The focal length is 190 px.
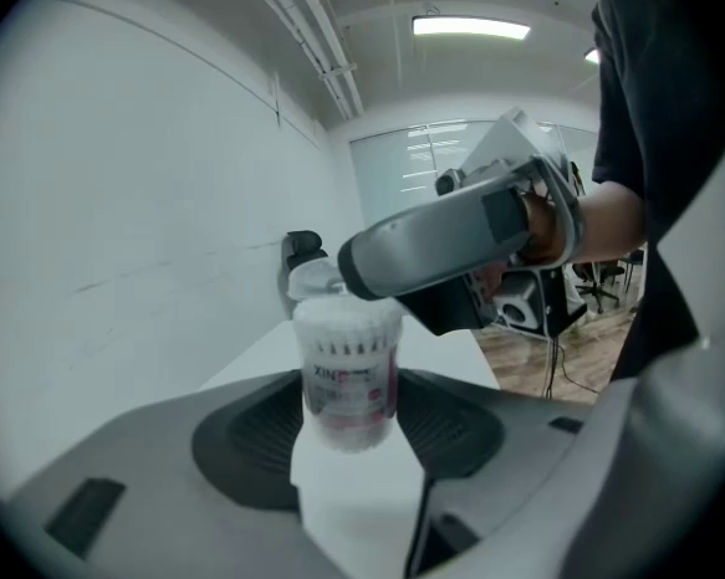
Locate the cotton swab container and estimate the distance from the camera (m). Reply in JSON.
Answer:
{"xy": [350, 378], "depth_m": 0.076}

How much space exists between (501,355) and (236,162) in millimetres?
2151

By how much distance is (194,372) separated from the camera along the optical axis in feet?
1.63

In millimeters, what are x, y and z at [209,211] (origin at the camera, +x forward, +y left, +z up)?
(606, 638, 321)

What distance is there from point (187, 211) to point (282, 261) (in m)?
0.64

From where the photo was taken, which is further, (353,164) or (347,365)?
(353,164)

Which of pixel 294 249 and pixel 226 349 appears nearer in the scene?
pixel 226 349

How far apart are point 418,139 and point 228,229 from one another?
8.844 feet

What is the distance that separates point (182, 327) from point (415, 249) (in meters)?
0.77

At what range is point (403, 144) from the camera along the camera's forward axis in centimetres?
218.5

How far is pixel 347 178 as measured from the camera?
244.9 cm

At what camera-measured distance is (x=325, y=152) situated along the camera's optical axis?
209.0 centimetres

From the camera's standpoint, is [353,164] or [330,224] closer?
[330,224]

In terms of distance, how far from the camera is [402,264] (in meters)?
0.06

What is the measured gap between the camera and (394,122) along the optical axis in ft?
6.81

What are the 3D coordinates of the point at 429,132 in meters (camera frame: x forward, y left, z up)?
(2.054, -0.967, 2.177)

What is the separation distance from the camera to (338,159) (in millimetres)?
2379

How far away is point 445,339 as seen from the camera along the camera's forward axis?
1.323 ft
